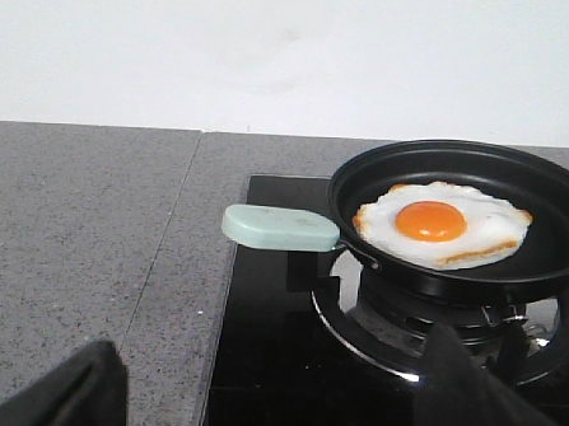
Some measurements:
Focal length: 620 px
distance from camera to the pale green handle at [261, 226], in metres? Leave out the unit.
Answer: 0.299
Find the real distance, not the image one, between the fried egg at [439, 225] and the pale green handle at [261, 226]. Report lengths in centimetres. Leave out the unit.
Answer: 13.1
